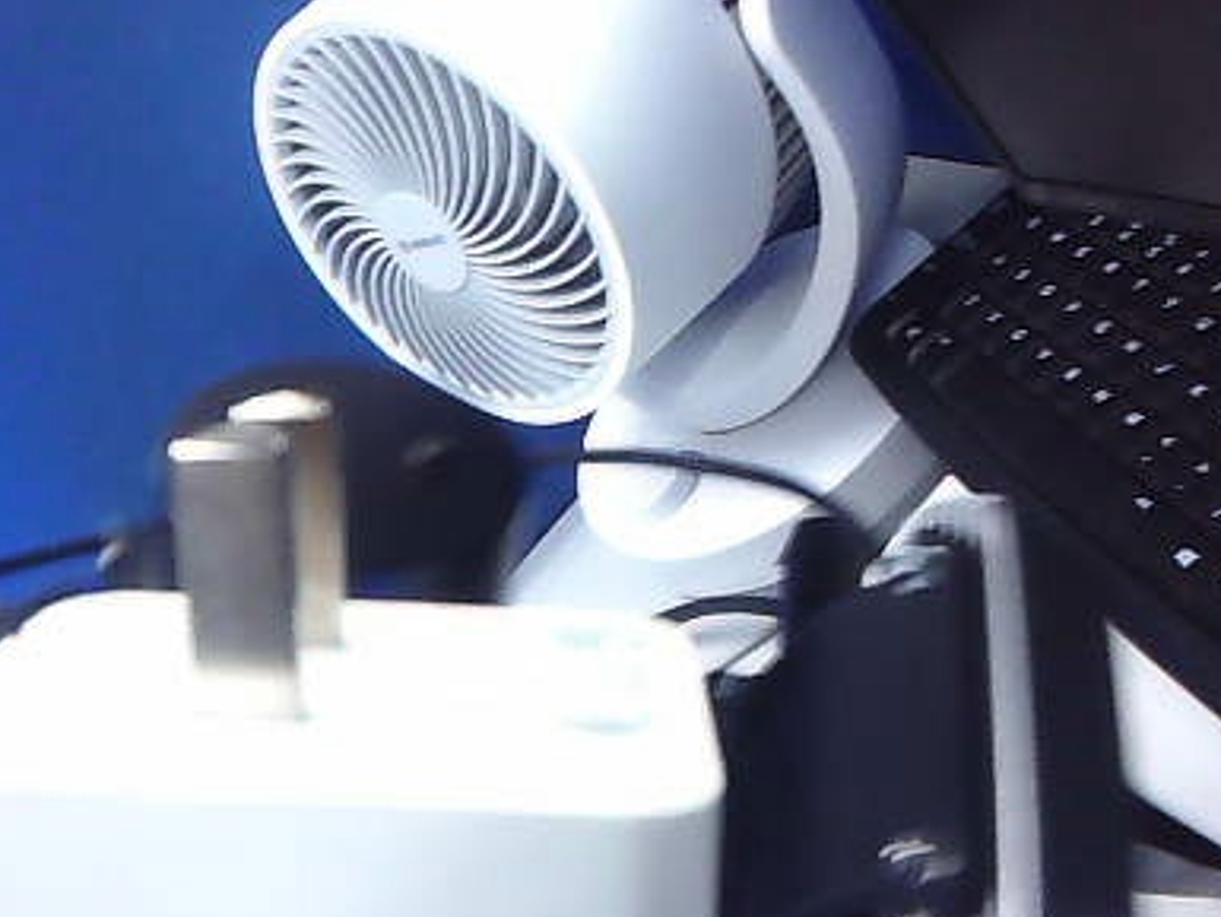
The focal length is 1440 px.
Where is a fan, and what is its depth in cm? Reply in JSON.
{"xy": [556, 125], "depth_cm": 47.7}
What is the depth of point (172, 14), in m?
0.629
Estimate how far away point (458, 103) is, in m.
0.501
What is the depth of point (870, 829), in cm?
21.8
